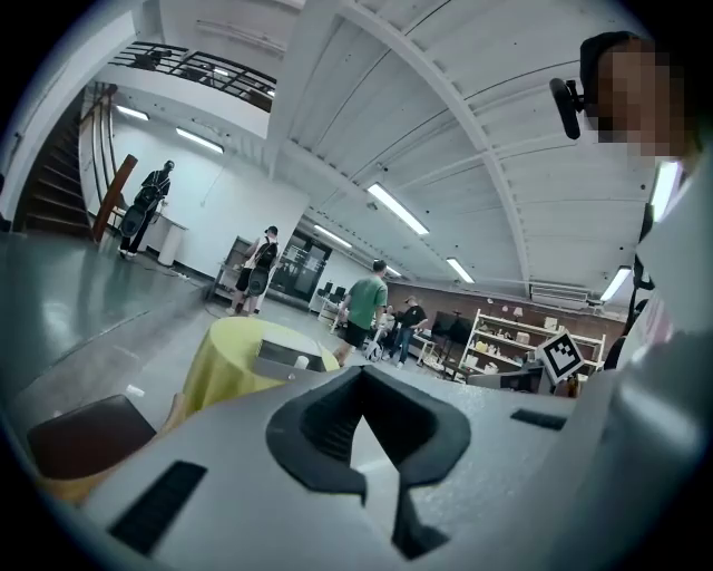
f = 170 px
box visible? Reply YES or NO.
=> YES.
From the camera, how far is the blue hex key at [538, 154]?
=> Not in the image.
